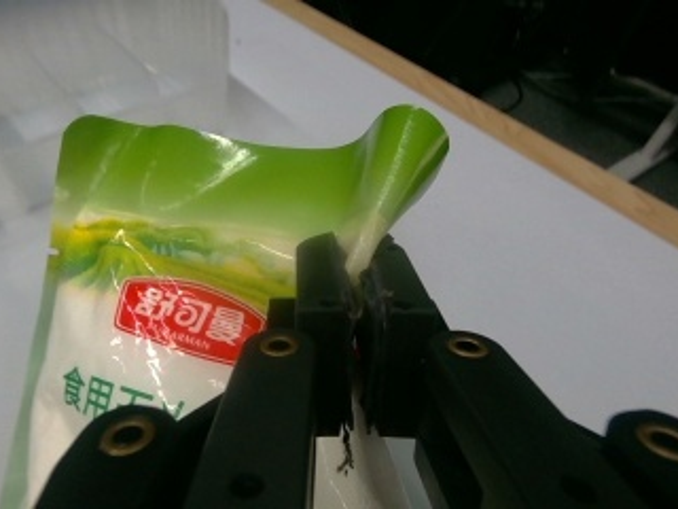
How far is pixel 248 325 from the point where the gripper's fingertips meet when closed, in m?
0.024

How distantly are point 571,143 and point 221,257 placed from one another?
1709 millimetres

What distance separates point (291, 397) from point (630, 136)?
6.319 feet

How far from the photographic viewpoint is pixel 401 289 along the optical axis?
85 mm

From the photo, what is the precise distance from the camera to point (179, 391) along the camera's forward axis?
0.105 meters

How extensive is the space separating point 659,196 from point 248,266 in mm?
1656

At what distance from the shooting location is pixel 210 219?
0.131 metres

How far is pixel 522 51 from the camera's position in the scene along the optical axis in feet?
5.750

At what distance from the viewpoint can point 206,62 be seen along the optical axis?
34.2 cm

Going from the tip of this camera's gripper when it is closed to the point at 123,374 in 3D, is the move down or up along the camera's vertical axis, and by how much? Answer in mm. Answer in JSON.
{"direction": "down", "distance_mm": 23}

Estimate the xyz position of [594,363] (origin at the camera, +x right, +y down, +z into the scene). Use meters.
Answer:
(0.137, 0.059, 0.259)

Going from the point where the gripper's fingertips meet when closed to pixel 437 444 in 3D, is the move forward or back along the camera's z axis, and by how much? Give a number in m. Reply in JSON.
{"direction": "back", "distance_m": 0.040}

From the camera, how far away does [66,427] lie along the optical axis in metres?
0.111

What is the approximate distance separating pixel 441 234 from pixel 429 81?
0.239m

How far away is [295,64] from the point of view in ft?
1.466

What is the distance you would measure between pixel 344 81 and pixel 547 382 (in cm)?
31.1

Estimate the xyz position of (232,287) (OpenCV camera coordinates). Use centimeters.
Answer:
(-2.8, 0.9, 11.9)

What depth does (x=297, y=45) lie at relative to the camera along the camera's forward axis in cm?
47.5

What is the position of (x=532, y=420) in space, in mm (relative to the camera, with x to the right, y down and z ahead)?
(23, 20, 58)

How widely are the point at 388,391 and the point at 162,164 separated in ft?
0.327

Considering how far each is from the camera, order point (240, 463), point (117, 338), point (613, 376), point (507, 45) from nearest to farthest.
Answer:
point (240, 463) → point (117, 338) → point (613, 376) → point (507, 45)

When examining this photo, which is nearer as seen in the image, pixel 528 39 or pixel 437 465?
pixel 437 465

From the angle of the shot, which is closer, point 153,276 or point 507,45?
point 153,276

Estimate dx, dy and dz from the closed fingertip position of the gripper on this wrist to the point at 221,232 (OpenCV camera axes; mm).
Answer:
(-33, -13, 16)

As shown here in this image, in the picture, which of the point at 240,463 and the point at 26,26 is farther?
the point at 26,26

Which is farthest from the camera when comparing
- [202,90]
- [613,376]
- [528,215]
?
[528,215]

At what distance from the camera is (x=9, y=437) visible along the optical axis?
0.631ft
